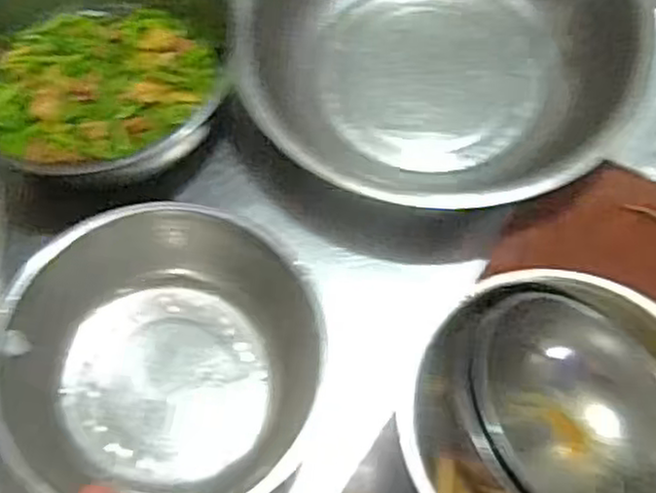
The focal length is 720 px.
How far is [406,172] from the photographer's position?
0.707m

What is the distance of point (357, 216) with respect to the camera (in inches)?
28.04

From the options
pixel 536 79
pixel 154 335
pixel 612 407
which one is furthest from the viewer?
pixel 536 79

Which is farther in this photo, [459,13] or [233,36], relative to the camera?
[459,13]

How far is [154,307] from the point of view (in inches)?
24.99

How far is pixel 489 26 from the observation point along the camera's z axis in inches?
28.60

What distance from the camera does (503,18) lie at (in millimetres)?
722

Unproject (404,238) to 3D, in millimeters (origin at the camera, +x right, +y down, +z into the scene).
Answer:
(71, -9, 702)

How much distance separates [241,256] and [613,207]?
0.325 m

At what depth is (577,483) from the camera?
0.516m

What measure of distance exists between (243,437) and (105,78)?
37.3 cm

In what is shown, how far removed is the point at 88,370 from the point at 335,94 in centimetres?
36.0

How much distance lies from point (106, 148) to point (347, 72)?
25.4 centimetres

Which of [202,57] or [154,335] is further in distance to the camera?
[202,57]

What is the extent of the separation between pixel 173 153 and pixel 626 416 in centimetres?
43.9

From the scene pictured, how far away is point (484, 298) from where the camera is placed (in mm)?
529

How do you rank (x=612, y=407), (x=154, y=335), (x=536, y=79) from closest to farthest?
1. (x=612, y=407)
2. (x=154, y=335)
3. (x=536, y=79)

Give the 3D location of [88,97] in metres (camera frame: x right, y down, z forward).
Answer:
(-0.235, -0.146, 0.683)

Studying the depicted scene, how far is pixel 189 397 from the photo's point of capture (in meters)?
0.601

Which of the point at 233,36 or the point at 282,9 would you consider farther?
the point at 282,9

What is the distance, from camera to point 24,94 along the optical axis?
2.272 ft

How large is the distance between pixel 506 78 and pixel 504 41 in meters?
0.036

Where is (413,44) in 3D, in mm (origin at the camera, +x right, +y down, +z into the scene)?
(85, -205, 736)
